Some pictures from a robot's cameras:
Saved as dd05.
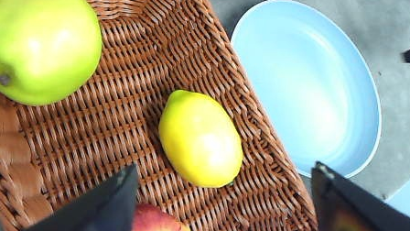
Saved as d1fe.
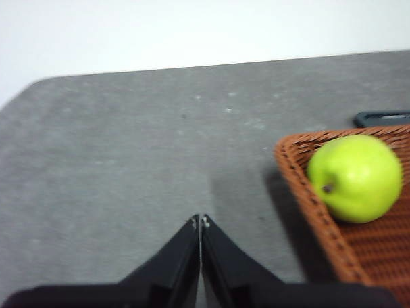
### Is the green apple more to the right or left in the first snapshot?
Left.

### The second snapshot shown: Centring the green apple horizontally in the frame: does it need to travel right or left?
Left.

